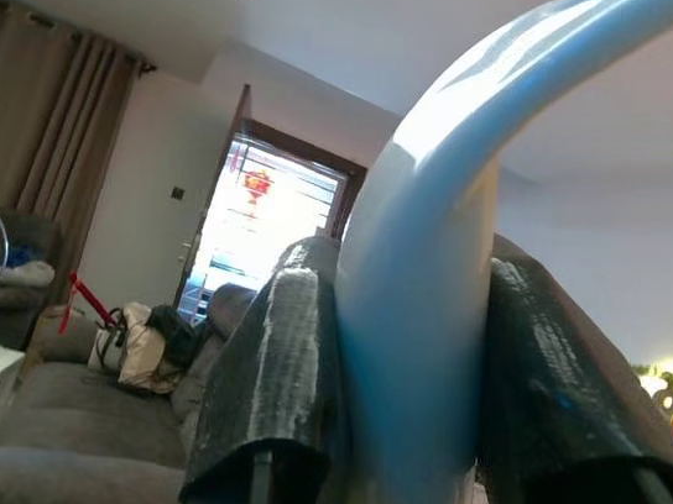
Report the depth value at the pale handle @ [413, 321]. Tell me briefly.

Looks like 6.4 cm.

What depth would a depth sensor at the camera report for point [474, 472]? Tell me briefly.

7.5 cm from the camera.

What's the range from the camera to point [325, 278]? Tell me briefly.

Around 7.2 cm.

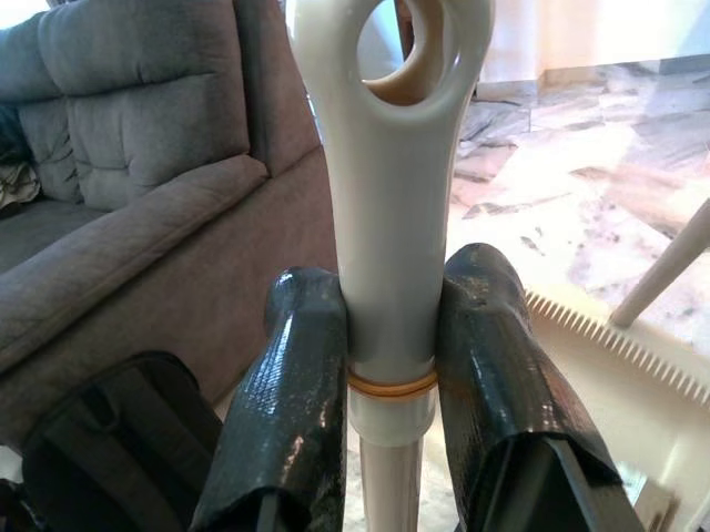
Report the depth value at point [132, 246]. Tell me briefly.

Looks like 81.0 cm.

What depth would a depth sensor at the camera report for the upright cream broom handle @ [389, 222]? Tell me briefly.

7.4 cm from the camera.

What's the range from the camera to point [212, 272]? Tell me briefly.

Around 90.5 cm.

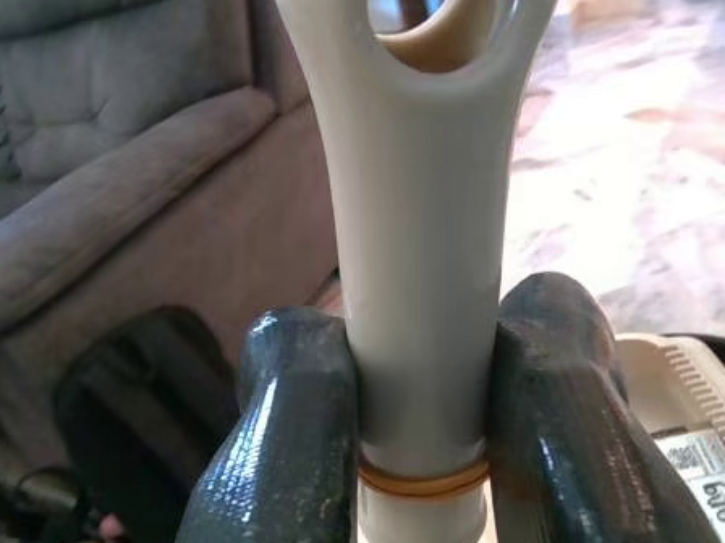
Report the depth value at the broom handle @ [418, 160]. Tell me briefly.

Looks like 6.9 cm.

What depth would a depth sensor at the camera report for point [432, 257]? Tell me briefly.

7.6 cm from the camera.

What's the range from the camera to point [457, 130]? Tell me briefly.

Around 6.8 cm.

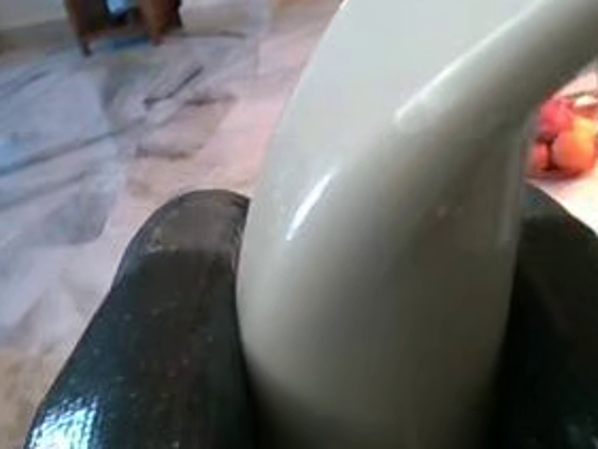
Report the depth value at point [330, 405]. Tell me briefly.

Looks like 6.6 cm.

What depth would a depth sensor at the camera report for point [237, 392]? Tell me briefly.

6.7 cm from the camera.

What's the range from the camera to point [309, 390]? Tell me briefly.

Around 6.6 cm.

